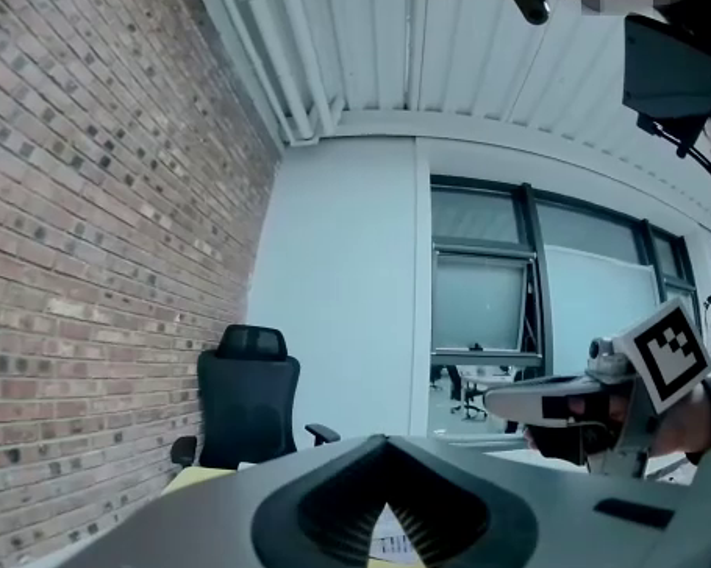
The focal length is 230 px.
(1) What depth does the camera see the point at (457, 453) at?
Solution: About 71 mm.
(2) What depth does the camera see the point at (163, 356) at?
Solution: About 823 mm.
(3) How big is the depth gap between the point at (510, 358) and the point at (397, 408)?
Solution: About 254 mm.
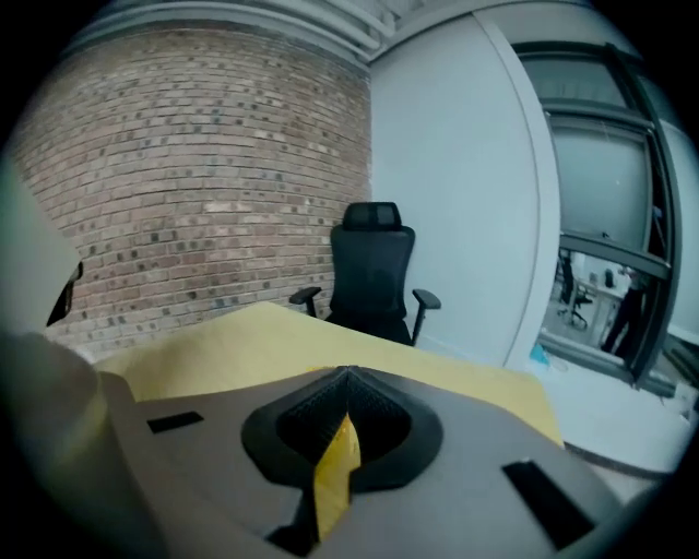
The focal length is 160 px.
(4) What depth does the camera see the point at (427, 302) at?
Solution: About 595 mm.
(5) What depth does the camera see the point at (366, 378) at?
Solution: About 93 mm.
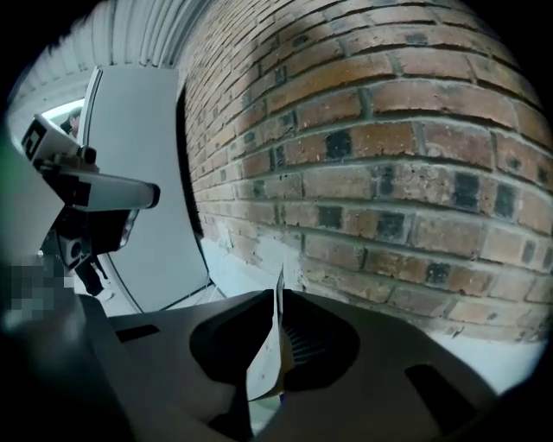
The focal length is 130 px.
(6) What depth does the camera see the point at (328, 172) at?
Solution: About 189 mm.
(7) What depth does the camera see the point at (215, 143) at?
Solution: About 387 mm.
